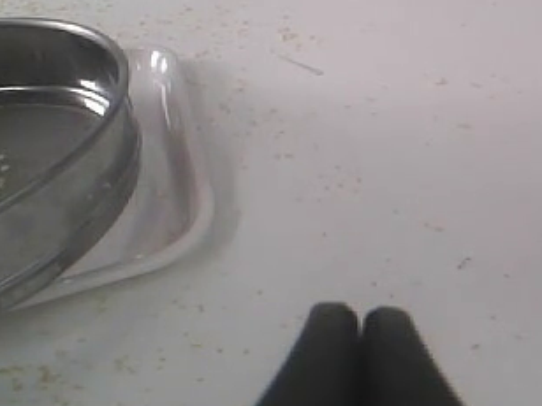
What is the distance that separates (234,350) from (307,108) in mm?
159

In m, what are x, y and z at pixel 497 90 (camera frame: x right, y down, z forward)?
(0.117, -0.058, 0.438)

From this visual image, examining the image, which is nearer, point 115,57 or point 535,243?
point 535,243

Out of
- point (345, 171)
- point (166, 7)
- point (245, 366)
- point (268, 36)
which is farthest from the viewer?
point (166, 7)

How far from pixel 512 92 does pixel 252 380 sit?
0.681ft

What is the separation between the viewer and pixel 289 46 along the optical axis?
0.506 m

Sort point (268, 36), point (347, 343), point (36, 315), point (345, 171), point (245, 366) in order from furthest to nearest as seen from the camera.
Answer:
point (268, 36) → point (345, 171) → point (36, 315) → point (245, 366) → point (347, 343)

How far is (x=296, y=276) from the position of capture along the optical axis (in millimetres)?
364

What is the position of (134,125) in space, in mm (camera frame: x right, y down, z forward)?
(-63, -36, 408)

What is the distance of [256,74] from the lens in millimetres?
488

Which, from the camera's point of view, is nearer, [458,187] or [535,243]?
[535,243]

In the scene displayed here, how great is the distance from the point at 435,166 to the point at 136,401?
169 mm

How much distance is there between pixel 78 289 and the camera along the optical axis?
0.371m

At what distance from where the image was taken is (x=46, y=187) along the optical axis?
1.130 ft

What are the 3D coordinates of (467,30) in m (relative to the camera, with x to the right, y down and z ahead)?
(0.113, -0.099, 0.487)

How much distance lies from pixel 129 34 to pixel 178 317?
24.8 cm

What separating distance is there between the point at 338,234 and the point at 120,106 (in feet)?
0.363

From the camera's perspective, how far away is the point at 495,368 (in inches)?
12.26

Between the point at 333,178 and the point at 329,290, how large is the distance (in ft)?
0.233

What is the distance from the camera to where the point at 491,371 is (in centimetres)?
31.0

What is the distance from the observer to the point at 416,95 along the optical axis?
1.468ft

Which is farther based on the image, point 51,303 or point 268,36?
point 268,36

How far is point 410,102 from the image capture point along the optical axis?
0.443 meters
